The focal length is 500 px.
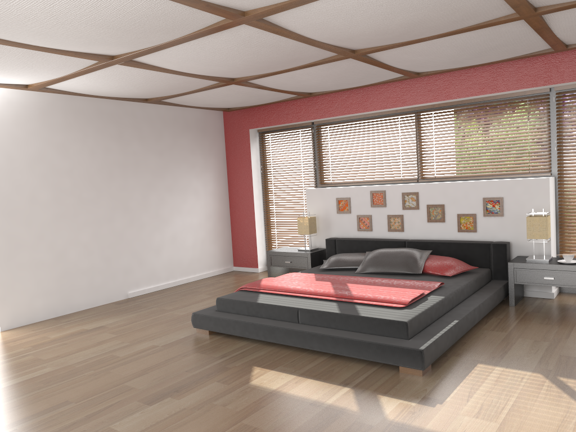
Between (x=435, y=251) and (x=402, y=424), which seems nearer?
(x=402, y=424)

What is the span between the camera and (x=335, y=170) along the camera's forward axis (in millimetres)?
6622

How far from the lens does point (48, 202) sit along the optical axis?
5.36 metres

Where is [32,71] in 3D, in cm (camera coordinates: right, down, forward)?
(-208, -117, 406)

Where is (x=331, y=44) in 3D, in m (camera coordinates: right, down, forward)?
(0.34, -1.35, 3.93)

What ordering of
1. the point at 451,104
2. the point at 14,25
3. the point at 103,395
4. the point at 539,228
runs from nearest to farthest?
the point at 14,25
the point at 103,395
the point at 539,228
the point at 451,104

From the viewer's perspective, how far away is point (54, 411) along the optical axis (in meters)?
3.07

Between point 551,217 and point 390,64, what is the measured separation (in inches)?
86.8

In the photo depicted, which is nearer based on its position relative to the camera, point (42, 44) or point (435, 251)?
point (42, 44)

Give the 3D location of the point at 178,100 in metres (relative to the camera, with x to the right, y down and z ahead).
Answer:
(-1.33, -1.39, 6.02)

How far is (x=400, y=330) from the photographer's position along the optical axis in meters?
3.45

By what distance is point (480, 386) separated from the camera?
3.05 metres

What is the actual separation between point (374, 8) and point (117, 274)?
443 cm

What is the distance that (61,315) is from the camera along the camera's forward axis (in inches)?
215

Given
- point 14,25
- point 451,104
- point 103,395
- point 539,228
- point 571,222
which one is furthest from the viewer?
point 451,104

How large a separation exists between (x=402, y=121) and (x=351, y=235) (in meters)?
1.51

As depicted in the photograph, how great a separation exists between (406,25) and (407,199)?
2.71 meters

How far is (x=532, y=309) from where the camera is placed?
4.62 meters

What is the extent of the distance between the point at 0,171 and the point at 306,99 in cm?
368

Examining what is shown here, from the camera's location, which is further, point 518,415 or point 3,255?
point 3,255

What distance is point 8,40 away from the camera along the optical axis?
3315 millimetres

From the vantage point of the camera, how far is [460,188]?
5.40m

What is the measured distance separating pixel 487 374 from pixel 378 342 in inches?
28.0
